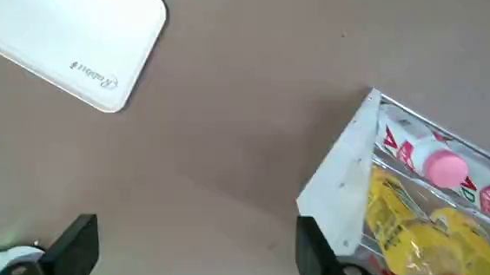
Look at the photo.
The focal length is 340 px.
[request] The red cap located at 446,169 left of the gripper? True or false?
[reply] False
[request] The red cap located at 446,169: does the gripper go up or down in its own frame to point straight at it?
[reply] Down
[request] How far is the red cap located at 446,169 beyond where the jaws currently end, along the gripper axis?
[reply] ~8.2 in
